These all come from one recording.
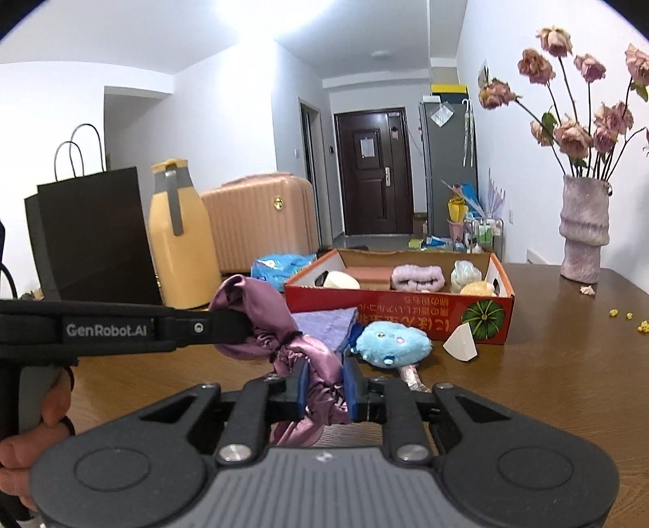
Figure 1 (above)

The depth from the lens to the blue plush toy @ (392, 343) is 32.7 cm.
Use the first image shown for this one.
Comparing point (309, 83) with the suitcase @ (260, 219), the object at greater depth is point (309, 83).
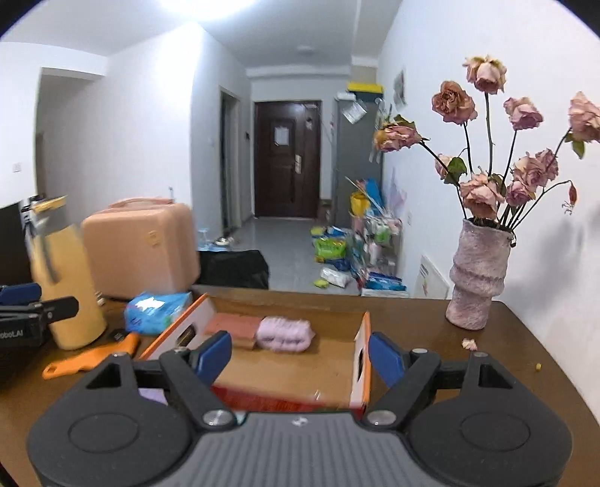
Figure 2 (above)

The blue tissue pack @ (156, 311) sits 51.1 cm from the camera.
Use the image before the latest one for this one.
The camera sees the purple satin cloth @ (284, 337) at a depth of 15.1 cm.
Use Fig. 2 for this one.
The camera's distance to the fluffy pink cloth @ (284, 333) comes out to 48.7 cm.
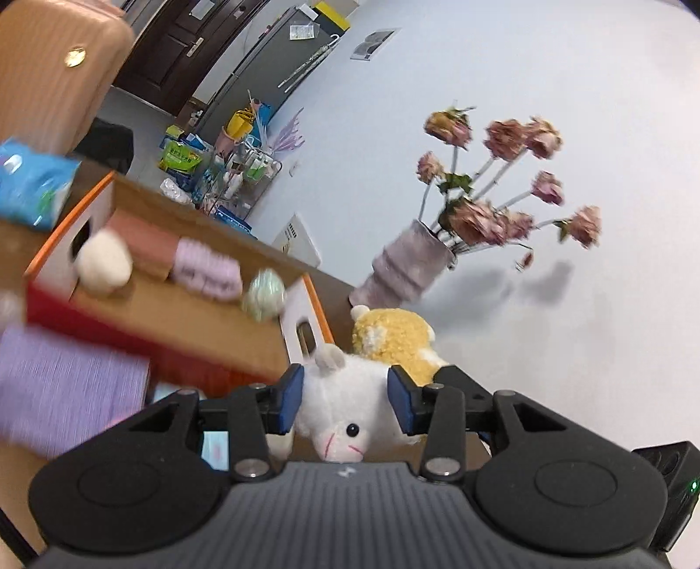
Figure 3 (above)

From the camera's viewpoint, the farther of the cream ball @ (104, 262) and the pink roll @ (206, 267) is the pink roll.
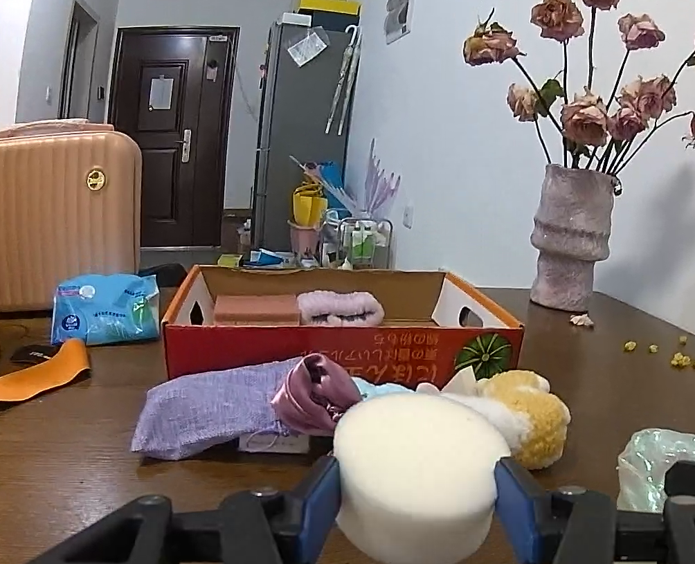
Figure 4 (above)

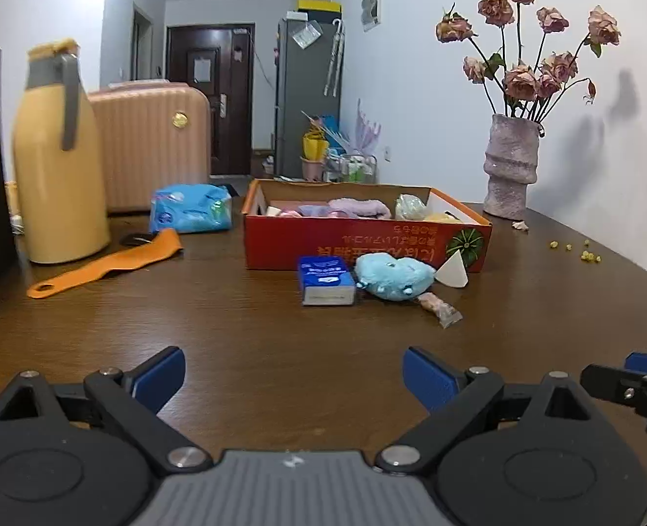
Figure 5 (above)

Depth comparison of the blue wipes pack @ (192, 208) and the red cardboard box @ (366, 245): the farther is the blue wipes pack.
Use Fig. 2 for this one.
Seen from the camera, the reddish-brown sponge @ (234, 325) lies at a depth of 51.6 cm.
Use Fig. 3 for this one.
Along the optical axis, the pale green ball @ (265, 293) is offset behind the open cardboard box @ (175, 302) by 7.9 cm.
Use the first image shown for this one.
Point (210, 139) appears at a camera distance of 280.3 cm.
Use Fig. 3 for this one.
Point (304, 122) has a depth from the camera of 200.2 cm.
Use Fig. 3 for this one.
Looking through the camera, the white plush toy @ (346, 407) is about 14.1 cm away.
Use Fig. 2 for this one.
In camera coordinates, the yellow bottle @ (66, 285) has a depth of 39.8 cm.
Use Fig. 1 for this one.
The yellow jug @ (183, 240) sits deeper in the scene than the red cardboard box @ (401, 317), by 14.4 cm.
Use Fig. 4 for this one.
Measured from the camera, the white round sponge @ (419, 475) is 13.7 cm away.
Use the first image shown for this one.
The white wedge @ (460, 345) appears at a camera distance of 33.3 cm.
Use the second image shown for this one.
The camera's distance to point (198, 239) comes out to 294.1 cm.
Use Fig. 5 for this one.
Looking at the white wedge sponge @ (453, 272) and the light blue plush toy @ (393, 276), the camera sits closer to the light blue plush toy.
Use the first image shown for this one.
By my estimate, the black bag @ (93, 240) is 44.7 cm from the camera.
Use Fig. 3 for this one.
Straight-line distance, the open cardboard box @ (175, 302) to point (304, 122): 202.8 cm.
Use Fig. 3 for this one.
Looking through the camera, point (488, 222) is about 48.3 cm away.
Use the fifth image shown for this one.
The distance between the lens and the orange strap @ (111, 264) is 41.5 cm.
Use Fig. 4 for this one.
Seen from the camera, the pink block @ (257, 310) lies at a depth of 58.5 cm.
